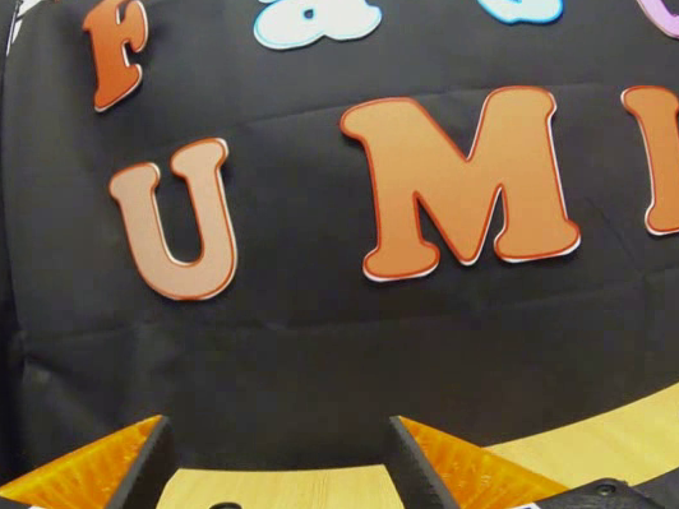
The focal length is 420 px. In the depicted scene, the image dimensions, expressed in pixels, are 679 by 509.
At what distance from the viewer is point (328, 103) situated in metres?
0.61

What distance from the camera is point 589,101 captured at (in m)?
0.51

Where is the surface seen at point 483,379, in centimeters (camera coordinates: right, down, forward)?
(25.1, 23.9, 64.1)

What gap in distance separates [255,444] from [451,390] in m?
0.40

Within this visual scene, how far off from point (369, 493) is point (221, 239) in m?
0.55

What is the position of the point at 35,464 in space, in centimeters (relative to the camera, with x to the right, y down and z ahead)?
(-61.7, 52.5, 57.4)

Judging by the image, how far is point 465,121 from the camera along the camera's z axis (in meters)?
0.58

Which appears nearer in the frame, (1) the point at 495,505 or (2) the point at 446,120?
(1) the point at 495,505

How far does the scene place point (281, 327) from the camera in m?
0.68

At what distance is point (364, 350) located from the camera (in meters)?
0.65

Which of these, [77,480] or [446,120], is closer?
[77,480]

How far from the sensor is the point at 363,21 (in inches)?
22.75

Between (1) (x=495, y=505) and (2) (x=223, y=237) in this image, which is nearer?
(1) (x=495, y=505)

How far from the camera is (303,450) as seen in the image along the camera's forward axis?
0.71 meters

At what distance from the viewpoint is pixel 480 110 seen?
1.874 feet

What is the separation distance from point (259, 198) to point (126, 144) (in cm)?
30.8

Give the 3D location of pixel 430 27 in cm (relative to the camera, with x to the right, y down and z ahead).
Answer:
(16.5, -41.5, 56.2)

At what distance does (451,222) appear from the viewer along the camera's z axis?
61.2 centimetres

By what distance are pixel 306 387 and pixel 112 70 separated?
0.80 meters

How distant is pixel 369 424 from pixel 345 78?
0.67m

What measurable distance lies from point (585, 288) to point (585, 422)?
0.28 meters
